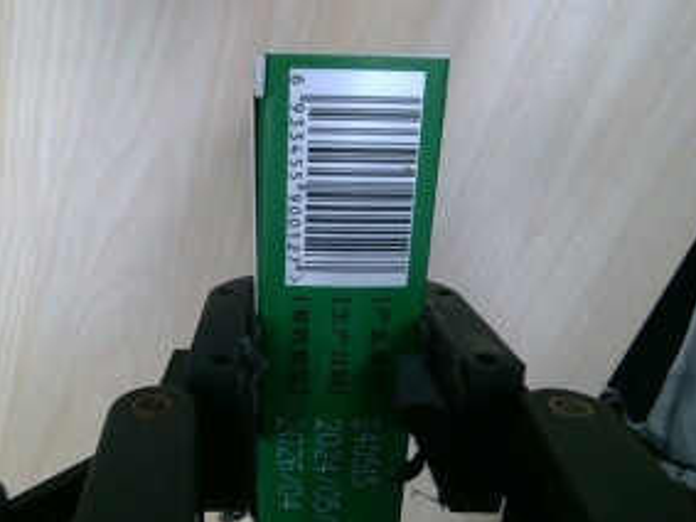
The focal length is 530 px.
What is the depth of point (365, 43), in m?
0.223
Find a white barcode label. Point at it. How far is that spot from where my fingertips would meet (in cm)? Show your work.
Where the fingertips would meet: pixel (331, 326), depth ≈ 11.2 cm
White barcode label: pixel (357, 107), depth ≈ 8.1 cm
Forward = object depth - fingertip depth = 8.1 - 11.2 = -3.1 cm
Right of the fingertips ≈ 0.1 cm
Down from the fingertips ≈ -3.5 cm
Distance = √(forward² + right² + down²) = √((-3.1)² + 0.1² + (-3.5)²) = 4.7 cm
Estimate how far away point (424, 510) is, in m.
0.291
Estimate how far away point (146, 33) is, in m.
0.230
